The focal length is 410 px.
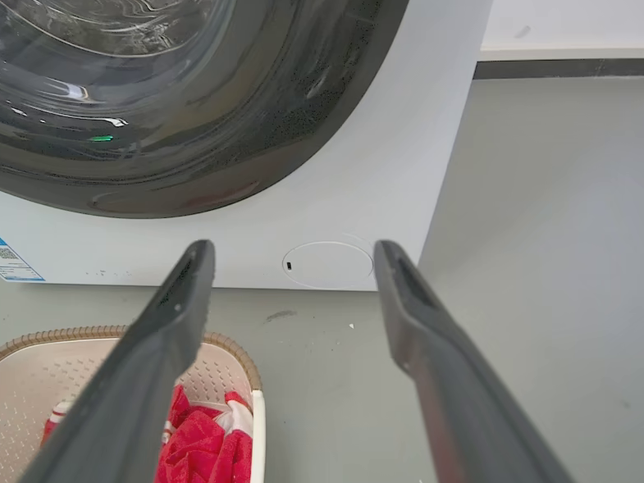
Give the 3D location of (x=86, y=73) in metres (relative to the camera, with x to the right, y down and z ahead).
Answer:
(-0.214, -0.154, 0.346)

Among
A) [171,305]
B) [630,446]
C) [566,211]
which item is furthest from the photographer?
[566,211]

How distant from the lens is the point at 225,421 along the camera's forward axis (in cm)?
44.5

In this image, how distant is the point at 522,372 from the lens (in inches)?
21.18

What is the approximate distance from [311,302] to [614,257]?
0.460 meters

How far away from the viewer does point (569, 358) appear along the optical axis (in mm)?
548

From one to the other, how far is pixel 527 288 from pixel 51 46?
25.74 inches

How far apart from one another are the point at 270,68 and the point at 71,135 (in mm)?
204

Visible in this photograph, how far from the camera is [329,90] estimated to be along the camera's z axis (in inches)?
11.06

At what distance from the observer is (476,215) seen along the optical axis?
70.5cm

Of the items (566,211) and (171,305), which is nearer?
(171,305)

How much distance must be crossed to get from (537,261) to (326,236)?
0.360 meters

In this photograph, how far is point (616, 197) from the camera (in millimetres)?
716

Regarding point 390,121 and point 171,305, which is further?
point 390,121

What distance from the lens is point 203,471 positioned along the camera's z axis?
0.385 meters

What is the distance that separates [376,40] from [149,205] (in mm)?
260

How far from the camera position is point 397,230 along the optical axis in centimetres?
46.8

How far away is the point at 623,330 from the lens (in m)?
0.568

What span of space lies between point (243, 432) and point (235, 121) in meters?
0.312

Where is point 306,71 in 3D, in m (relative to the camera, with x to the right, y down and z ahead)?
(-0.011, -0.118, 0.276)

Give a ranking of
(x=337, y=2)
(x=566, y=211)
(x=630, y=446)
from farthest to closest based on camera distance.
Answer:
(x=566, y=211), (x=630, y=446), (x=337, y=2)

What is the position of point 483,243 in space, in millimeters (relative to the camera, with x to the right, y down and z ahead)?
(253, 3, 664)
